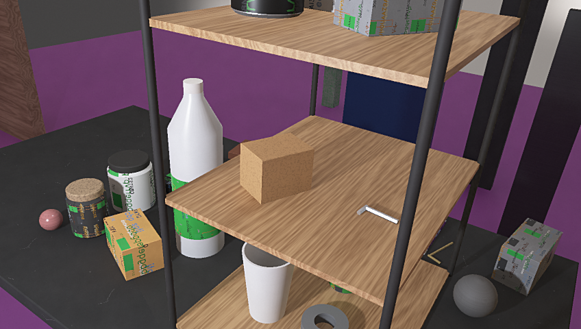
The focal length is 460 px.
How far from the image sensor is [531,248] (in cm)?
76.8

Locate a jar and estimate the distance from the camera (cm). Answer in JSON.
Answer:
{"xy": [87, 207], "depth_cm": 80.6}

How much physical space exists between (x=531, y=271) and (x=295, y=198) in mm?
444

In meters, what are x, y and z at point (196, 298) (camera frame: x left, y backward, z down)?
(0.150, -0.723, 0.213)

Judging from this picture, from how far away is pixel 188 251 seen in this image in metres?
0.806

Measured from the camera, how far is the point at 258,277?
2.049 ft

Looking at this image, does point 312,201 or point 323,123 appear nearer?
point 312,201

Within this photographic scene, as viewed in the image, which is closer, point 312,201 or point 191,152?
point 312,201

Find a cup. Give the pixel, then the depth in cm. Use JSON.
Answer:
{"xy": [266, 284], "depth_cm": 62.9}

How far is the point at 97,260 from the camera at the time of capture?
79.1 centimetres

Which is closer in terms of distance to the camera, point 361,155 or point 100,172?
point 361,155

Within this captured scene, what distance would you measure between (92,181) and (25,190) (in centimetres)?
24.3

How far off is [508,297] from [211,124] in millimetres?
570

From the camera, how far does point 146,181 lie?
35.46 inches

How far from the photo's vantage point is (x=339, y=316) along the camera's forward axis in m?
0.671

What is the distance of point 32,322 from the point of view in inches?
63.63

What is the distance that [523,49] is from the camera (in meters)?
2.269

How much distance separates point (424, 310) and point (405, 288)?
0.050 metres

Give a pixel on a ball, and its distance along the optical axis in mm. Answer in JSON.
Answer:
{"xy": [475, 295], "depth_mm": 687}

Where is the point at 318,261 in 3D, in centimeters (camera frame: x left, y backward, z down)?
(-3.0, -47.5, 10.1)

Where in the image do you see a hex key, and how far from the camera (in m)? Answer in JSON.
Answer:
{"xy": [377, 214], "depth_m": 0.554}
